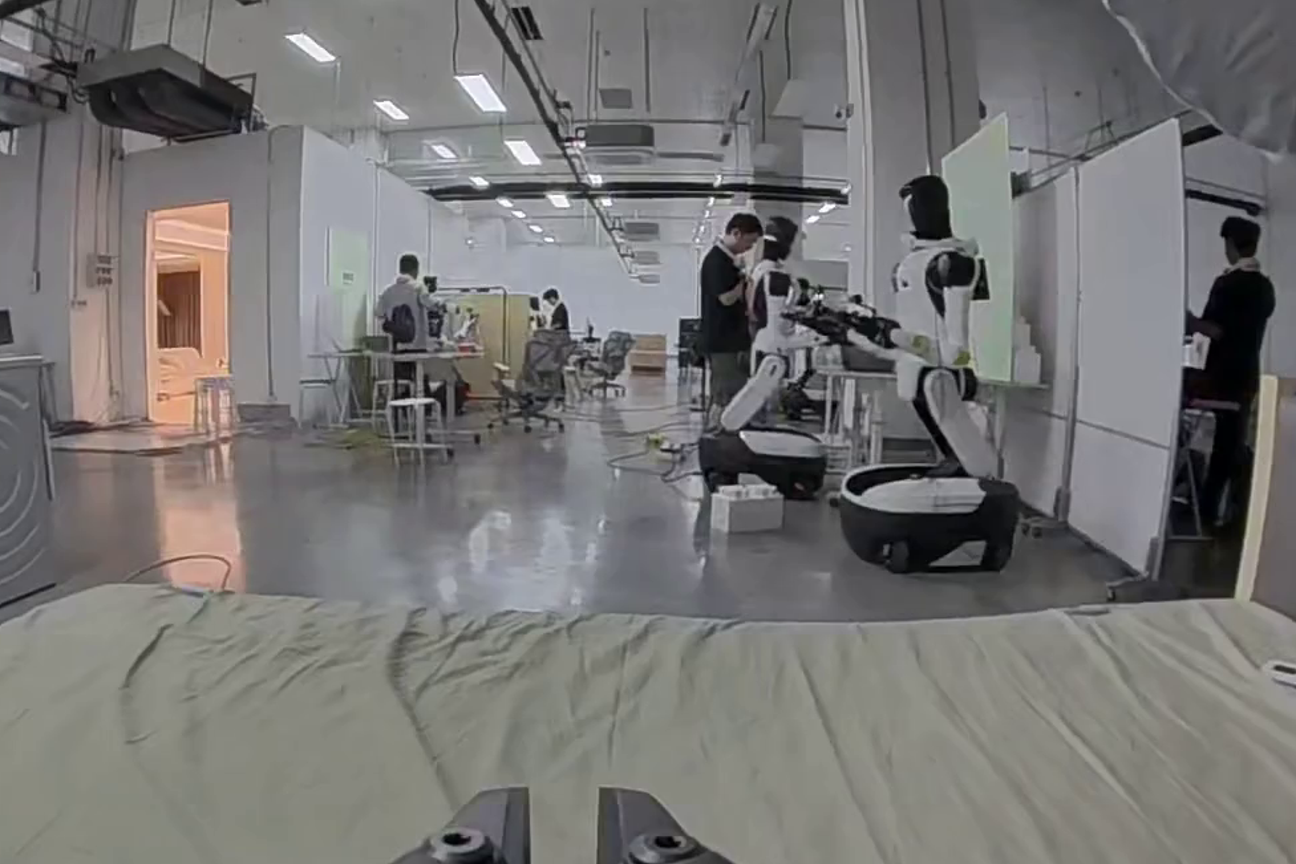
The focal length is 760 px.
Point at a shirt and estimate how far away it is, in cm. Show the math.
Pixel: (719, 319)
Edges: (724, 247), (724, 352)
Apparent size = 352 - 247 = 105 px
True size ≈ 65.9 cm
Depth = focal length · true size / apparent size = 760 · 65.9 / 105 = 477.0 cm
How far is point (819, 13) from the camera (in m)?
6.04
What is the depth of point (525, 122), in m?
7.44
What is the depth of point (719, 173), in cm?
746.7
